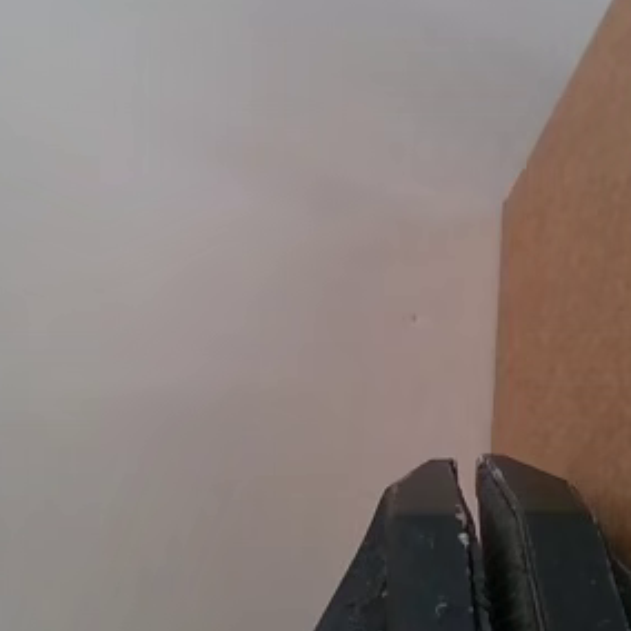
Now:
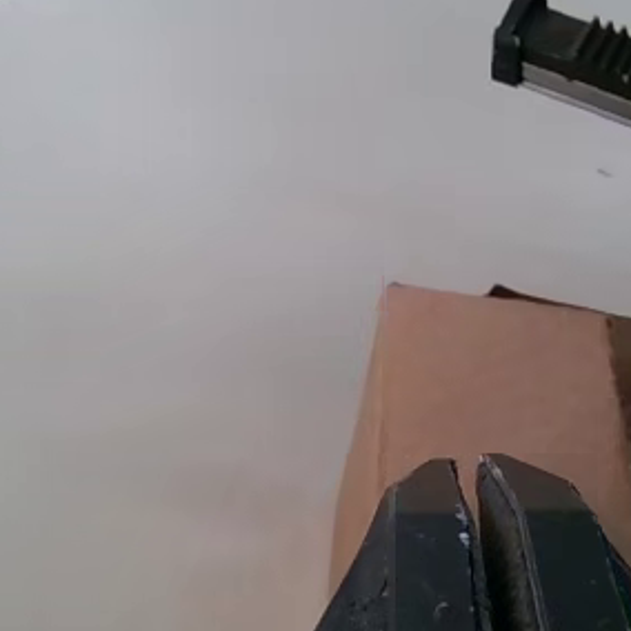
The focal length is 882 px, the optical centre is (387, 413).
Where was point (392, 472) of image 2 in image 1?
moved
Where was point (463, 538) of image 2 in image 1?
on the gripper
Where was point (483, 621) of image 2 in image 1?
on the gripper
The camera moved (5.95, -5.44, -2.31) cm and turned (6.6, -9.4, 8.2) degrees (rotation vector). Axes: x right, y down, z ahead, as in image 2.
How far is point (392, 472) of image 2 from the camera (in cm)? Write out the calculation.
Match in image 1: it moved, so can't triangulate
Depth ≈ 10.6 cm
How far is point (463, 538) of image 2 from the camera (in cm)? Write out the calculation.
Match in image 1: it moves with the camera, so can't triangulate
Depth ≈ 7.6 cm
